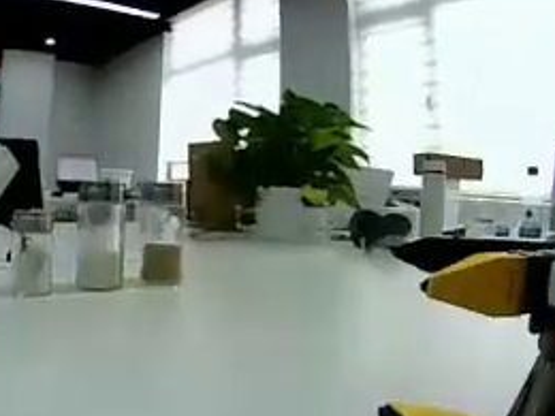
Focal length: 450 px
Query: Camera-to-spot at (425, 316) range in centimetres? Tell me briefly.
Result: Depth: 45.4 cm.
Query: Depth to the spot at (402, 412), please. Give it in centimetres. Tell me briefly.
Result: About 10.6 cm from the camera.
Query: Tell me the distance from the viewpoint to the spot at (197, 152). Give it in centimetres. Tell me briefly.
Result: Looks like 125.6 cm.
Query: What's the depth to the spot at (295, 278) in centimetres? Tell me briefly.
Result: About 63.1 cm from the camera.
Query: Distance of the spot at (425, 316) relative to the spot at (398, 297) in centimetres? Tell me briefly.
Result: Close to 9.2 cm.
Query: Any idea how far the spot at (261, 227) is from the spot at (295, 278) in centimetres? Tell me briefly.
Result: Straight line: 43.4 cm.
